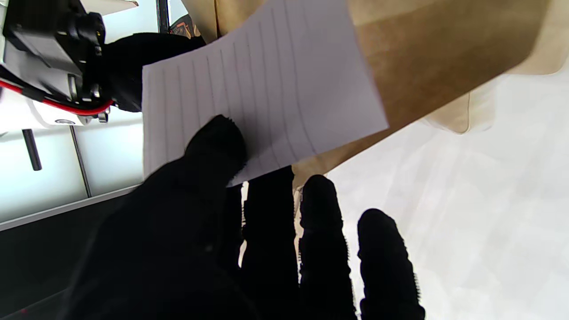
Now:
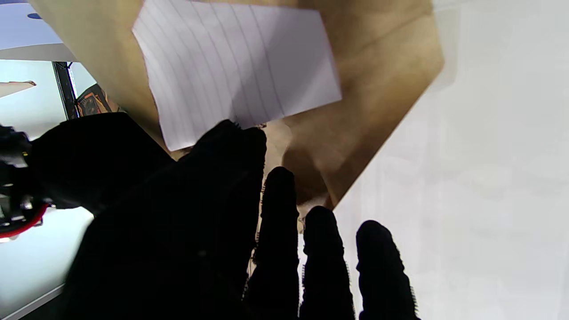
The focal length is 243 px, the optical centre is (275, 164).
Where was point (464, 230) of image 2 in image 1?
[542, 262]
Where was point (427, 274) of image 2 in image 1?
[473, 291]
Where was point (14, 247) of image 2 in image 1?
[107, 145]
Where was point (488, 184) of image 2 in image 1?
out of view
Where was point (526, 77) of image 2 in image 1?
out of view
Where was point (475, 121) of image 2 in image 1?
out of view
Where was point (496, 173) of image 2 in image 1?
out of view
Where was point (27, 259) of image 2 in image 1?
[115, 157]
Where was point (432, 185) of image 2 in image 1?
[521, 199]
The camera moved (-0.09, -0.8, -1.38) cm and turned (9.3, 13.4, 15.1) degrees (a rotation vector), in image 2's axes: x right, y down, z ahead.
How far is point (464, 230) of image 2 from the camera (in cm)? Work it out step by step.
Same point in image 1: (542, 262)
Lens distortion: too large to triangulate
Depth ≈ 40.8 cm
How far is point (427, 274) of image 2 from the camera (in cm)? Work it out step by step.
Same point in image 1: (473, 291)
Lens distortion: small
Corrected for the turn = (473, 291) rotated by (-9.3, -13.4, -15.1) degrees = (431, 273)
Parallax in x = 431 − 427 = 4 px, too small to triangulate
Depth ≈ 45.6 cm
